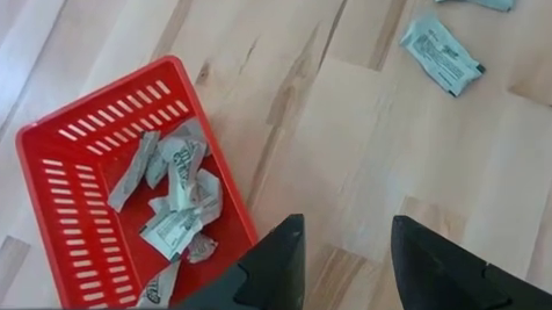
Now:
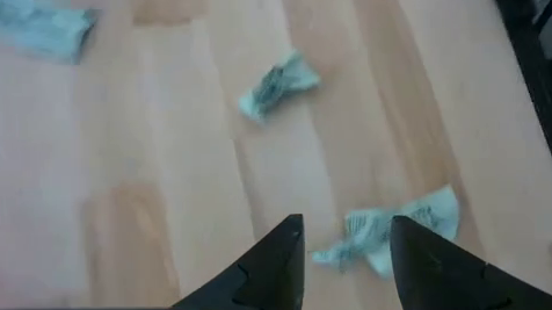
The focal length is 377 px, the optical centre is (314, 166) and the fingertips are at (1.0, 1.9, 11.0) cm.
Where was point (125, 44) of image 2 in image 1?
[495, 102]
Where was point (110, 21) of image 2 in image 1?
[492, 79]
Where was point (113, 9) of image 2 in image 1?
[498, 71]
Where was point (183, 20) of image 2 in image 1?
[548, 105]
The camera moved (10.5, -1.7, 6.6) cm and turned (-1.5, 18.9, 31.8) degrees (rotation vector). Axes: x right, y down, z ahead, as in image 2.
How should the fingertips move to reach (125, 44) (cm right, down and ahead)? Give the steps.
Same point in image 1: (495, 102)
Lens distortion: small
Corrected for the turn = (495, 102) rotated by (1.5, -18.9, -31.8) degrees = (308, 50)
Parallax in x = 308 - 125 = 183 px
Pixels from centre = 308 - 314 = -6 px
Depth = (focal length · move right - pixels from centre · move ahead) / parallax = (377 · 10.5 - (-6) · 6.6) / 183 = (3958.5 - (-39.6)) / 183 = 3998.1 / 183 = 21.8 cm
Right of the camera = (x - centre x) · depth / focal length = (125 - 314) · 21.8 / 377 = -10.9 cm
Down from the camera = (y - centre y) · depth / focal length = (44 - 166) · 21.8 / 377 = -7.1 cm
From the fingertips = (right, down, depth) - fingertips = (-10.9, -7.1, 21.8) - (1.0, 1.9, 11.0) = (-11.9, -9.0, 10.8) cm
Between the fingers? no
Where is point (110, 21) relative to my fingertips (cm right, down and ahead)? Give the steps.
Same point in image 1: (492, 79)
Lens distortion: small
Corrected for the turn = (492, 79) rotated by (1.5, -18.9, -31.8) degrees = (294, 32)
Parallax in x = 294 - 110 = 184 px
Pixels from centre = 294 - 314 = -20 px
Depth = (focal length · move right - pixels from centre · move ahead) / parallax = (377 · 10.5 - (-20) · 6.6) / 184 = (3958.5 - (-132)) / 184 = 4090.5 / 184 = 22.2 cm
Right of the camera ≈ -12.2 cm
Down from the camera ≈ -8.6 cm
From the fingertips = (right, down, depth) - fingertips = (-12.2, -8.6, 22.2) - (1.0, 1.9, 11.0) = (-13.2, -10.5, 11.2) cm
Between the fingers? no
